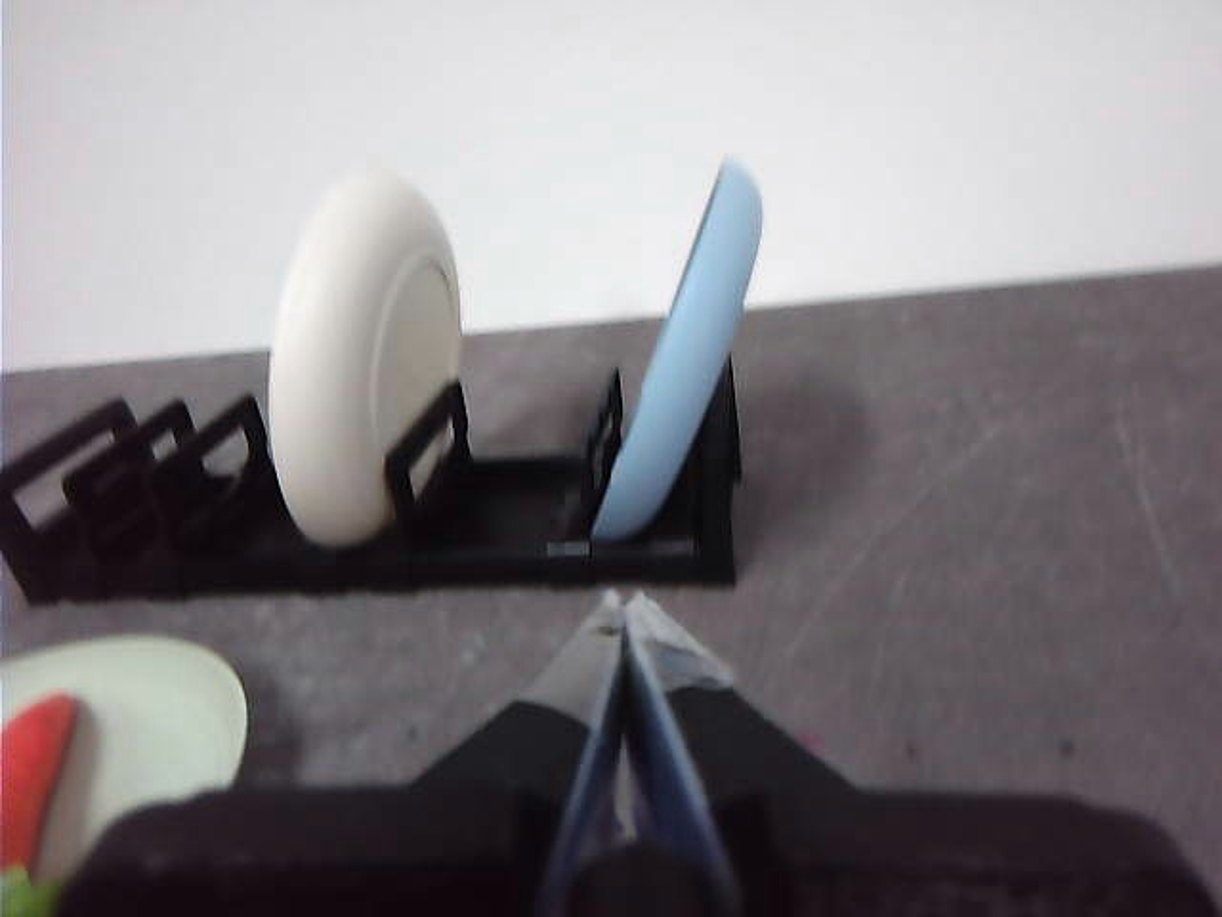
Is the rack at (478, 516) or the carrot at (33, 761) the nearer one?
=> carrot
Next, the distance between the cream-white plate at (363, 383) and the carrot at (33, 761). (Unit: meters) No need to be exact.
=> 0.20
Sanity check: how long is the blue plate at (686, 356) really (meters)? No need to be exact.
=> 0.17
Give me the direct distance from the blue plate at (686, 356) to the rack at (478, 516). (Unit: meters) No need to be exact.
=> 0.21
